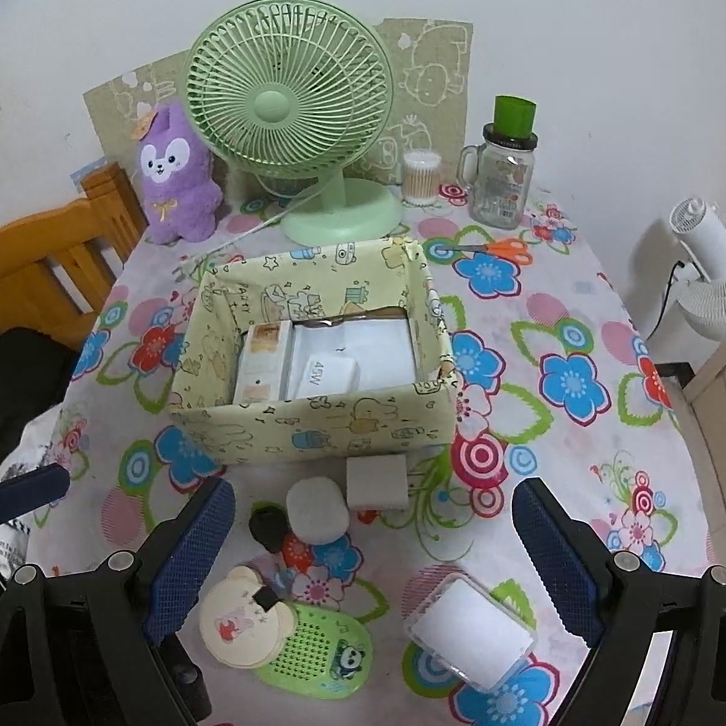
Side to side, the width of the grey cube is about 1.8 inches.
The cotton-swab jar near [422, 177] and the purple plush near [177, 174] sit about 13.8 inches from each other.
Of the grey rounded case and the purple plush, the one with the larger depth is the purple plush.
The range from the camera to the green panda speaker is 8.6 inches.
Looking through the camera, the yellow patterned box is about 10.1 inches away.
